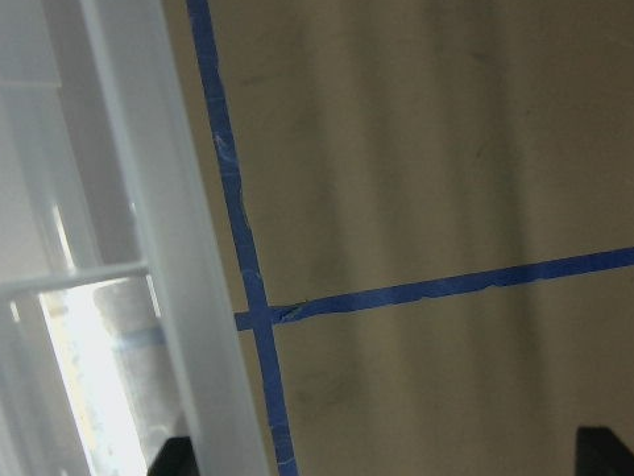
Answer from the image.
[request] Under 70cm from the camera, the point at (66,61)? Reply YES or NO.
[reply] YES
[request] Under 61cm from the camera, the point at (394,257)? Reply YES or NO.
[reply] YES
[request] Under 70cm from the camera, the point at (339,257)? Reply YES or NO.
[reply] YES
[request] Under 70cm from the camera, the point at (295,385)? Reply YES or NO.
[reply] YES
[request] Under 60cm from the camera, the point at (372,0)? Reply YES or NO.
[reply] YES
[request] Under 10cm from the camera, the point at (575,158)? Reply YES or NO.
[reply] NO
